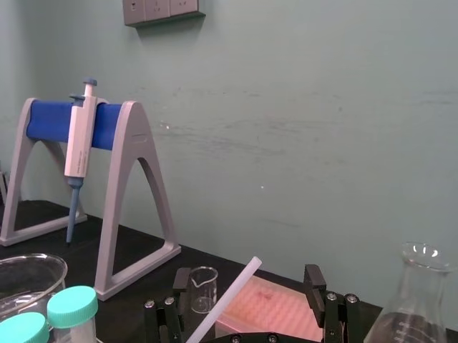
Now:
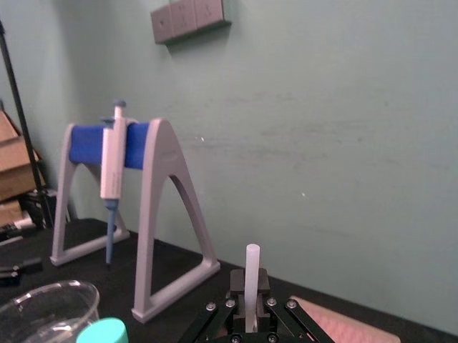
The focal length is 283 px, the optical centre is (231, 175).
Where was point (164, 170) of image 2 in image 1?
[133, 152]
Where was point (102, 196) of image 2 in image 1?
[66, 174]
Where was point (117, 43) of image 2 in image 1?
[82, 18]
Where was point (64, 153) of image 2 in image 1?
[20, 128]
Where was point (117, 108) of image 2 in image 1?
[87, 86]
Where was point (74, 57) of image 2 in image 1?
[29, 26]
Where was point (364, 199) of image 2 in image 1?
[316, 194]
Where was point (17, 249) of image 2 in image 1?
out of view
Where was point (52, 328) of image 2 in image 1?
[14, 300]
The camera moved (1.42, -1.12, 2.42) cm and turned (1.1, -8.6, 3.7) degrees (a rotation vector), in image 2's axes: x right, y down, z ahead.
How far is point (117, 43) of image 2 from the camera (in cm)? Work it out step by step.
In image 1: (82, 18)
Lens distortion: small
Corrected for the turn = (82, 18) rotated by (-1.1, 8.6, -3.7) degrees = (125, 43)
Shift in x = 125 - 117 = 8 px, too small to triangulate
Depth by eye ~ 98.0 cm
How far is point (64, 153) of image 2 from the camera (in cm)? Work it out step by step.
In image 1: (20, 128)
Lens distortion: small
Corrected for the turn = (20, 128) rotated by (-1.1, 8.6, -3.7) degrees = (78, 149)
Shift in x = 78 - 64 = 14 px
Pixels from centre = 78 - 231 = -153 px
Depth = (focal length * move right - pixels from centre * move ahead) / shift = (283 * 1.42 - (-153) * 2.42) / 14 = (401.86 - (-370.26)) / 14 = 772.12 / 14 = 55.2 cm
